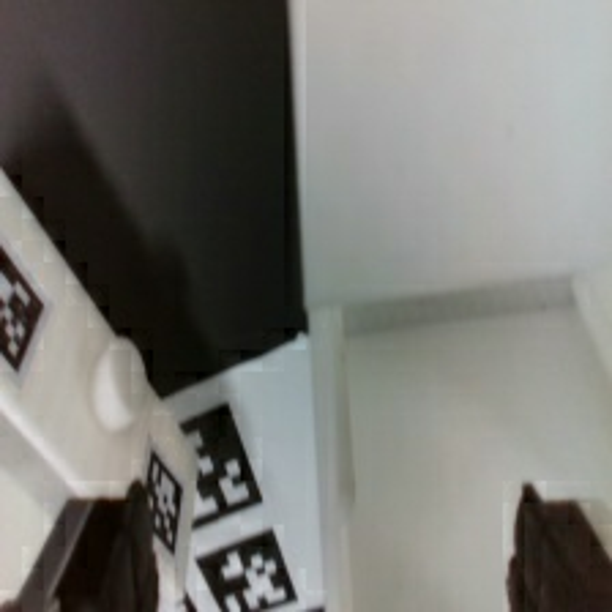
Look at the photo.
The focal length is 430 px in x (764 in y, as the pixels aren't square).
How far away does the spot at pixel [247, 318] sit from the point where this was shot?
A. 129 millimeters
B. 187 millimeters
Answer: B
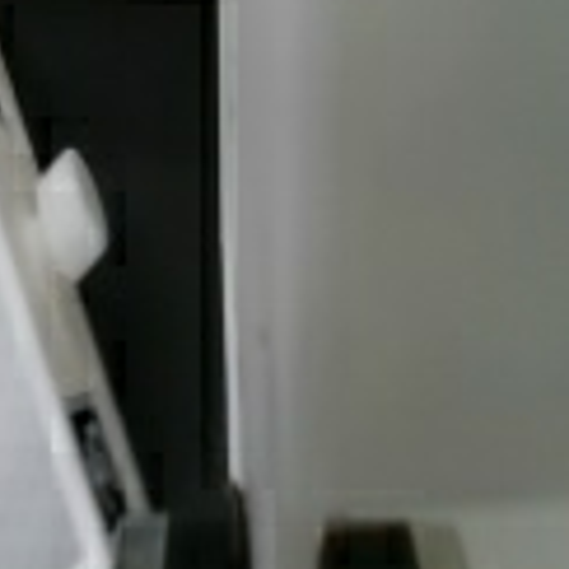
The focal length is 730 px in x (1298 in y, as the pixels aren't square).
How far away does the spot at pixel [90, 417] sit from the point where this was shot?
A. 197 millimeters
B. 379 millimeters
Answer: A
